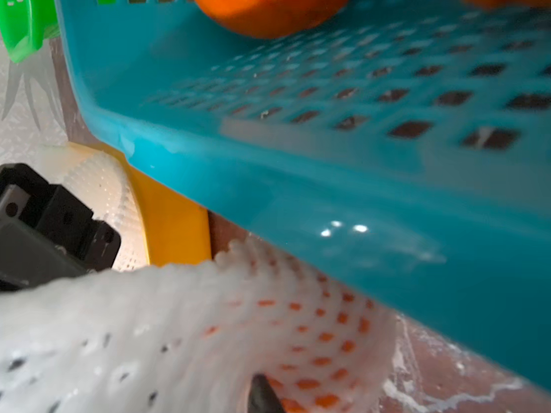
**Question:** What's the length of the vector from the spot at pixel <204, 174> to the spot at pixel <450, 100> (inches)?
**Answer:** Around 1.9 inches

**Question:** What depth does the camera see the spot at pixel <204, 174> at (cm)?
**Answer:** Around 7.5 centimeters

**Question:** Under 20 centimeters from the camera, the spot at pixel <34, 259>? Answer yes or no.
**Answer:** Yes

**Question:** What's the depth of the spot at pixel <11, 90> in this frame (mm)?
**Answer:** Around 568 millimeters

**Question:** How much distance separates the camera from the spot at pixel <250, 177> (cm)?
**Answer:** Around 6.4 centimeters

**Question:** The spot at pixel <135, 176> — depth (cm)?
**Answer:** Around 22.4 centimeters

